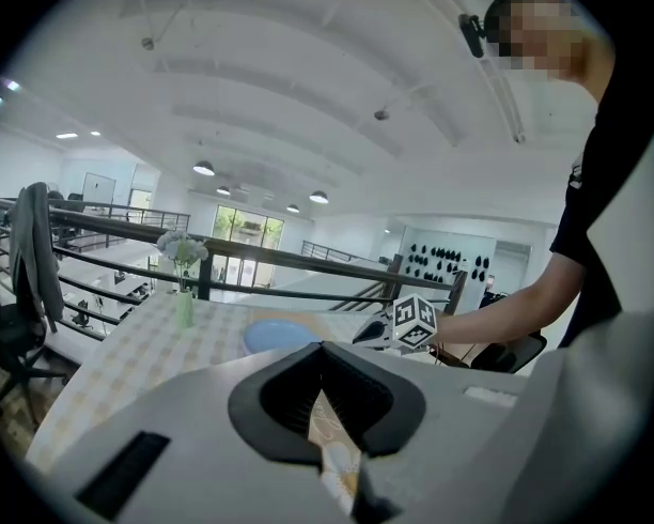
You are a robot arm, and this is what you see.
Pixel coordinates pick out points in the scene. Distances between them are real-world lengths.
The Euclidean distance from the spot at pixel <359, 129> to the spot at pixel <425, 248> measures 3.6 m.
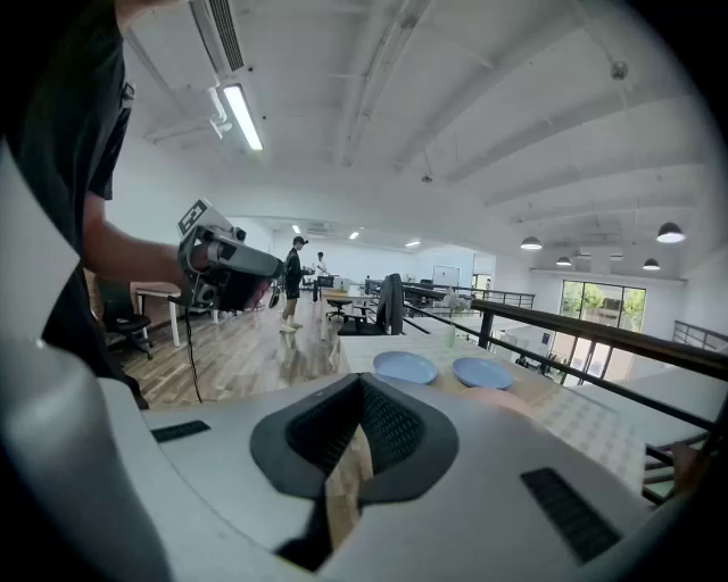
The Euclidean distance from the spot at pixel <511, 257> to the spot at pixel <471, 164> measures 3.9 m.
